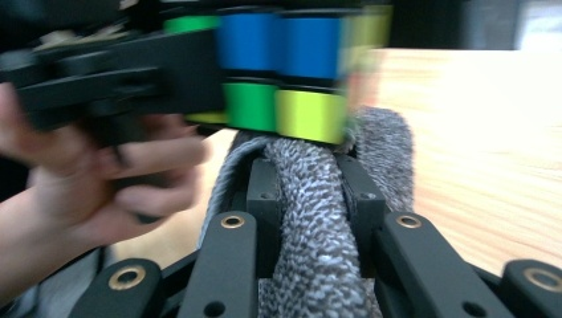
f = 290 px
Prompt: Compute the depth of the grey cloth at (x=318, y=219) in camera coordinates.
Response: 2.8 in

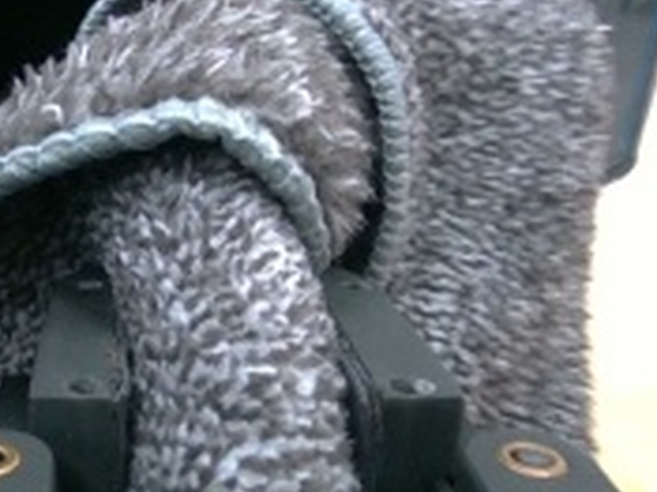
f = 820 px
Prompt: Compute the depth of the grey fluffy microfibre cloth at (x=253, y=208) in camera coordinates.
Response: 3.4 in

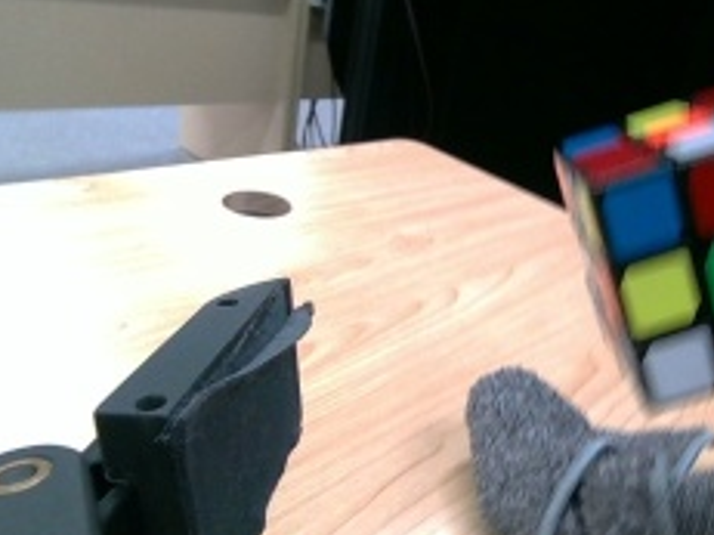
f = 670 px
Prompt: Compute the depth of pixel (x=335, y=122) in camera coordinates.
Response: 83.2 in

